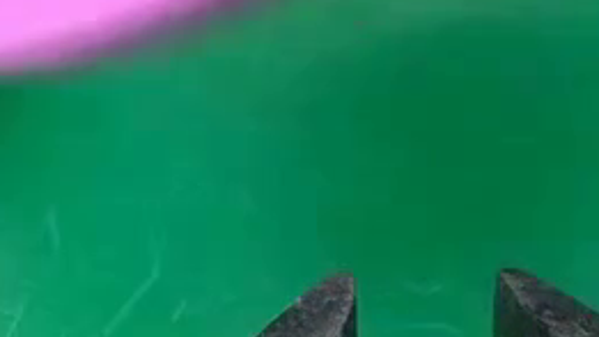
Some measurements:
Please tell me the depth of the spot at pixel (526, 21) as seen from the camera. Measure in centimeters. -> 27.6
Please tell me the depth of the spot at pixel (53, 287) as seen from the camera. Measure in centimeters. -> 31.2
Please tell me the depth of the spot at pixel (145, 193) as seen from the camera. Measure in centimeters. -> 31.3
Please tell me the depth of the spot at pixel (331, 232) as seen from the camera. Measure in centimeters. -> 27.2
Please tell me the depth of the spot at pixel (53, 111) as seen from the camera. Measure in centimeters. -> 35.4
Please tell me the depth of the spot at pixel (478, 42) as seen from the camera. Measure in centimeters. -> 28.1
